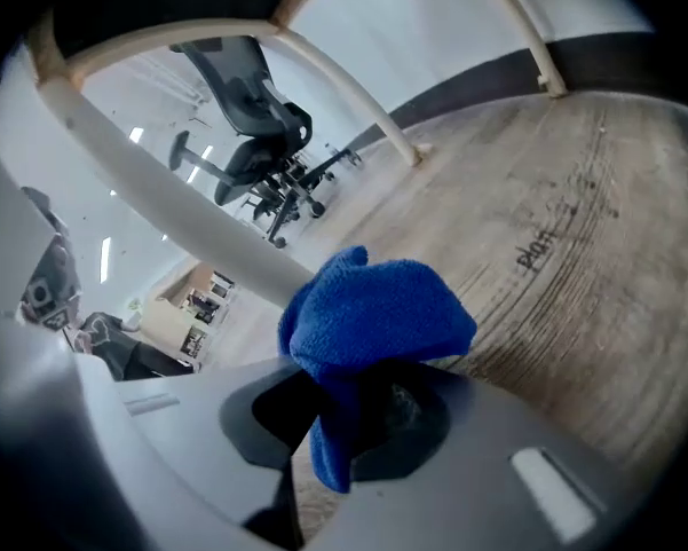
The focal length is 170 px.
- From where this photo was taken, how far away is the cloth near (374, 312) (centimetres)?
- 7.8cm
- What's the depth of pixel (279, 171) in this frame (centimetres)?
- 78.1cm
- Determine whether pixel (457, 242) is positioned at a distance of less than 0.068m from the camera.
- nope
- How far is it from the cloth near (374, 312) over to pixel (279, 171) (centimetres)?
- 96.2cm
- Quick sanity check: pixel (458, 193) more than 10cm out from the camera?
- yep
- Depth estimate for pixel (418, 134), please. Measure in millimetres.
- 390mm
